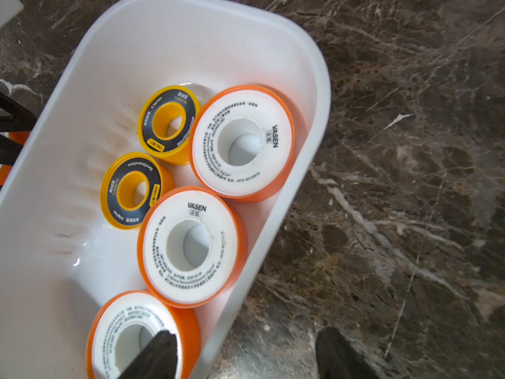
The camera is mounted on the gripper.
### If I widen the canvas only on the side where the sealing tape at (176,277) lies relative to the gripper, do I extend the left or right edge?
left

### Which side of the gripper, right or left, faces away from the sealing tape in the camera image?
right

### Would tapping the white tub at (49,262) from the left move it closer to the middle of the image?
yes

